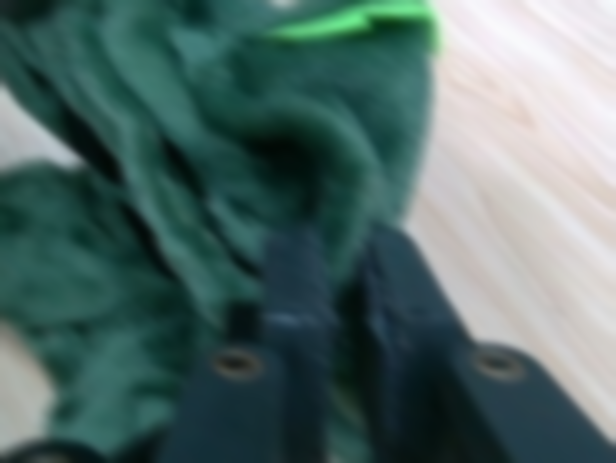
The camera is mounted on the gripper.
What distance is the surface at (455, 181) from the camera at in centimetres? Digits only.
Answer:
25.9
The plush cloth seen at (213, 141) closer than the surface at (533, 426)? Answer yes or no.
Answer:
No
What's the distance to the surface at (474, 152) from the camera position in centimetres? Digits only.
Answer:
26.8
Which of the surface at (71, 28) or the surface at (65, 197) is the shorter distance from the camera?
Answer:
surface at (71, 28)
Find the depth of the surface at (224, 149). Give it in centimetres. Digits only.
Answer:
13.9
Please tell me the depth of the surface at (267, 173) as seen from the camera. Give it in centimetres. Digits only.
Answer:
13.0
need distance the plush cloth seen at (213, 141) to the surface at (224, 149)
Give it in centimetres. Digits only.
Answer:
0.5
